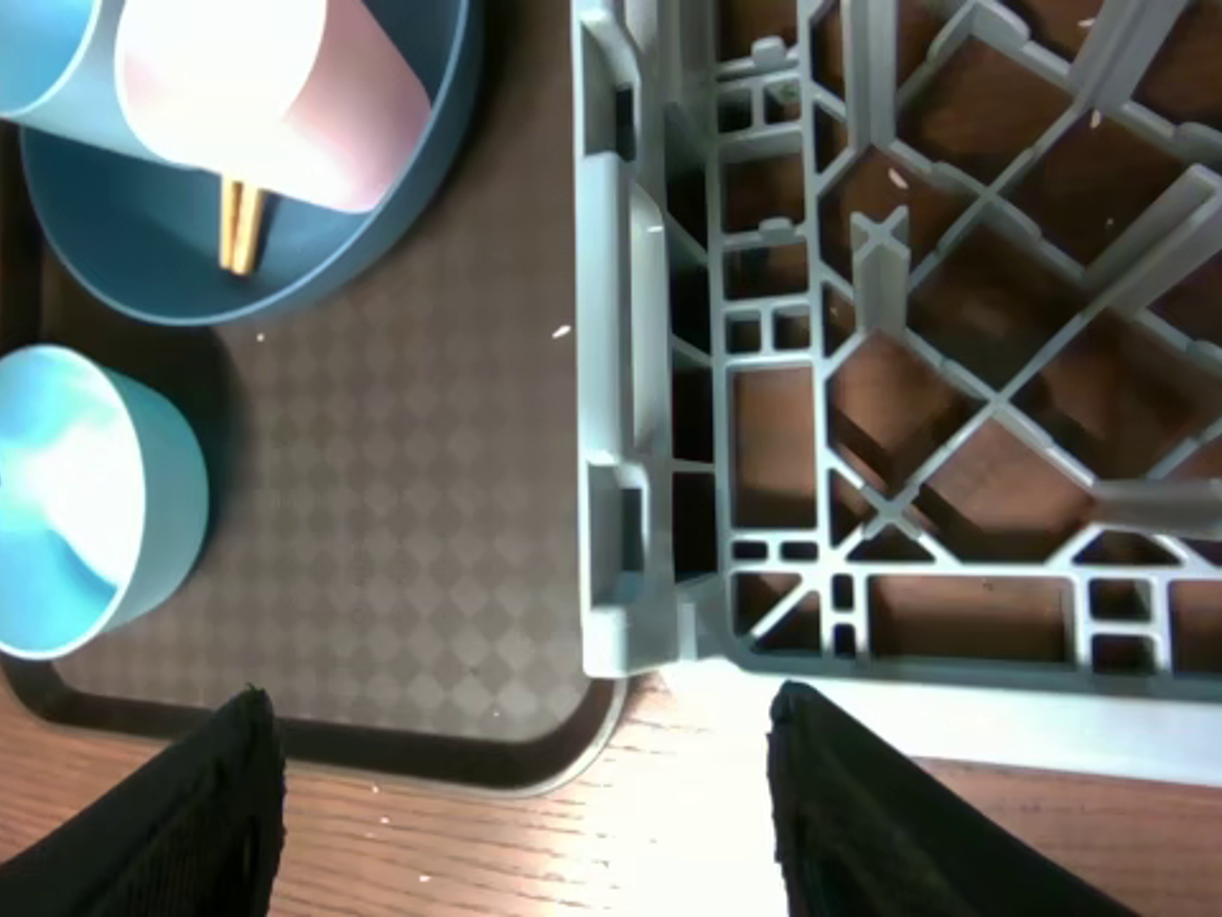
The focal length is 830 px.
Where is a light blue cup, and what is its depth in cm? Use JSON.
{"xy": [70, 551], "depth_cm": 36.7}
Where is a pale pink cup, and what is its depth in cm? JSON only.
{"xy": [273, 98], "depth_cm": 22.5}
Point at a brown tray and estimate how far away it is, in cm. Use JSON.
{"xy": [375, 599], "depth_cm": 30.6}
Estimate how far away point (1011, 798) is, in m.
0.224
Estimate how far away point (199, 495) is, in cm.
33.6
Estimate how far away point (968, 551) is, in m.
0.227
